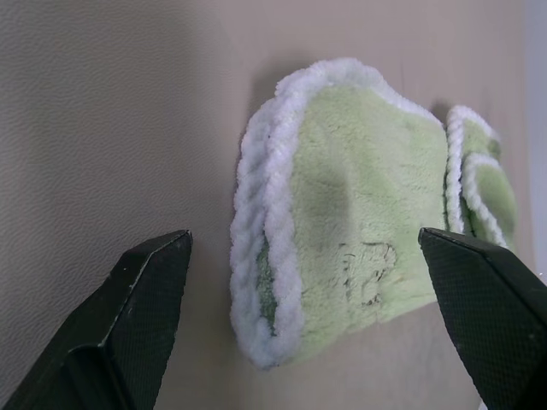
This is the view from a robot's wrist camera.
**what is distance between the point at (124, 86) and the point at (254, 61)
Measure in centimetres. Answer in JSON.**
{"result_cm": 4.5}

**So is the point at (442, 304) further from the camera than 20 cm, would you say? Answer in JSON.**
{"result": false}

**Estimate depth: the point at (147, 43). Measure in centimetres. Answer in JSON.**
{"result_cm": 9.1}

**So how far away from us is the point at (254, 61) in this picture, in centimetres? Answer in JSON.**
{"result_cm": 11.4}

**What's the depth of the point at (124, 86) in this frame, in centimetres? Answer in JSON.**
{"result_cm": 8.7}

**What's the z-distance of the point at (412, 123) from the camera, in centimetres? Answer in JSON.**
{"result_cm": 15.5}

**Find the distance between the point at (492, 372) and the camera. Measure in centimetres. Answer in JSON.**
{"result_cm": 6.8}

